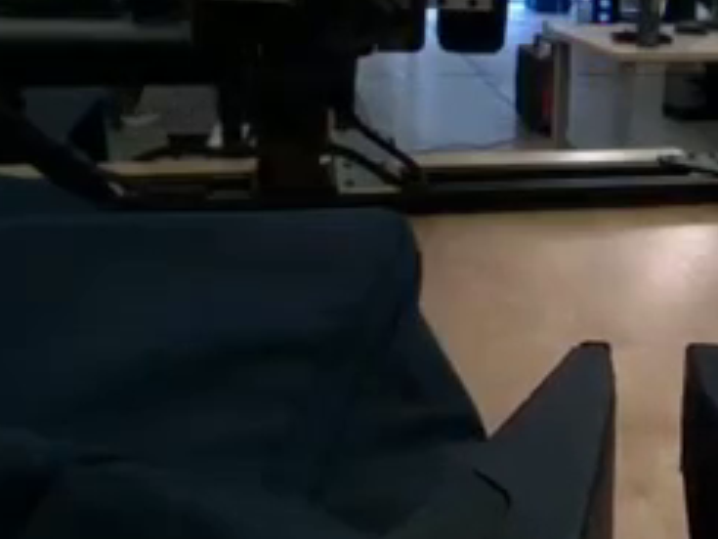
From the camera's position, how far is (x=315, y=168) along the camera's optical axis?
752 millimetres

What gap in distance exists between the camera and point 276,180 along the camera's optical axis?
75.4 centimetres

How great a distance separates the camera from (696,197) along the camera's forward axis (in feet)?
2.503

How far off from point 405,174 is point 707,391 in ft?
2.287

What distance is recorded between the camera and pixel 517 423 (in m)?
0.084

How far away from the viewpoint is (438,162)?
0.805 m

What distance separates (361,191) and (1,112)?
10.02 inches

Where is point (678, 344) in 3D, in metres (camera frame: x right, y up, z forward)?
(0.181, -0.043, 0.522)

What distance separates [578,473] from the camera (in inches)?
2.84

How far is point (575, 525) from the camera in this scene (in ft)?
0.211

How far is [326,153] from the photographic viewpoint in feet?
2.494

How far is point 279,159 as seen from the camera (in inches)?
29.40

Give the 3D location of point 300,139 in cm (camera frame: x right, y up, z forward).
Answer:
(-4.1, 9.9, 73.9)

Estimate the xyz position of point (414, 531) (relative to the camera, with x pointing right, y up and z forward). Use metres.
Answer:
(0.004, -0.018, 0.067)
